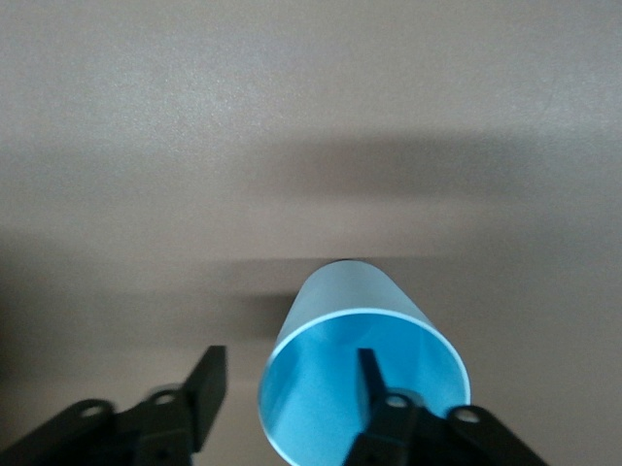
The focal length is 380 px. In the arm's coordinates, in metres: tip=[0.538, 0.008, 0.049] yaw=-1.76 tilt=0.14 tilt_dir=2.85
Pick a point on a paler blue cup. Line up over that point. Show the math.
Paler blue cup: at (348, 308)
Where the gripper would land: (292, 362)
Error right in the image: about 0.023 m
Error up in the image: about 0.042 m
Image right, in the arm's axes = (cos(yaw), sin(yaw)) = (cos(-1.76), sin(-1.76)) = (-0.188, -0.982)
Image up, in the arm's axes = (-sin(yaw), cos(yaw)) = (0.982, -0.188)
Move = error right * image right + error up * image up = 0.023 * (-0.188, -0.982) + 0.042 * (0.982, -0.188) = (0.037, -0.030) m
Target = tip + move = (0.538, 0.008) + (0.037, -0.030) = (0.575, -0.022) m
Length of the move = sqrt(0.037^2 + (-0.030)^2) = 0.048 m
Lined up before the move (within 0.02 m)? 0.048 >= 0.02, so no
